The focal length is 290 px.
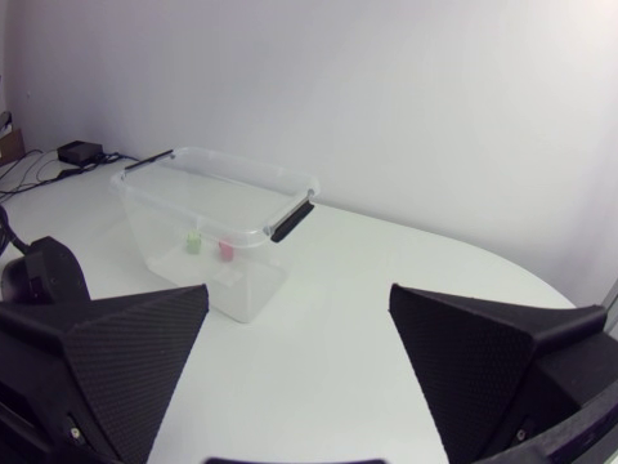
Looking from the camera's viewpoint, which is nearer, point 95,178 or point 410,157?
point 410,157

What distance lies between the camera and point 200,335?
0.375m

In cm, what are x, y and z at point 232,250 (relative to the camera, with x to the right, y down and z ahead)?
(-8.6, 2.2, 32.4)

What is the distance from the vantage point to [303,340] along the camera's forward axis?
39.4 centimetres

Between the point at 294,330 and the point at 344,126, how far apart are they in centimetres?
46.3

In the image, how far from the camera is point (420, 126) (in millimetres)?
586

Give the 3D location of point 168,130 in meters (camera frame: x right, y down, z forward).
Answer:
(-0.445, -0.315, 0.809)

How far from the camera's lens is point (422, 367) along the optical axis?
8.6 cm

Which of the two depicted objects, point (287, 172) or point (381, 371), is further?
point (287, 172)

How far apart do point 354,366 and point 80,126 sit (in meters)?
1.389

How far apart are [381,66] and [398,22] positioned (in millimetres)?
110

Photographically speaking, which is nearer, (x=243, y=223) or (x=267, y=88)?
(x=243, y=223)

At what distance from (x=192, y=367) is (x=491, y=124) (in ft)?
2.342

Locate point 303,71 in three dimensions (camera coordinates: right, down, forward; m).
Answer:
(-0.012, -0.368, 0.603)

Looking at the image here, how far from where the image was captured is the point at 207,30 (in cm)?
60.3

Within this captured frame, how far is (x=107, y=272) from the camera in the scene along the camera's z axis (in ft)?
1.451

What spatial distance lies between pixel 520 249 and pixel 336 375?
0.618 meters

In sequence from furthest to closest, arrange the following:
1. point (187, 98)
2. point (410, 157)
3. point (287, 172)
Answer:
point (187, 98) → point (410, 157) → point (287, 172)

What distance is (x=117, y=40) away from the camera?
683mm

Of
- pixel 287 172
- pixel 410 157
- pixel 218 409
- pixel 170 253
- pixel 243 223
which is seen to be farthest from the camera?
pixel 410 157

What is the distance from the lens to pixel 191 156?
19.89 inches

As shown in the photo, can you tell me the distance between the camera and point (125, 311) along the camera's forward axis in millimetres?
61

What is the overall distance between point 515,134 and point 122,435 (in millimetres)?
739
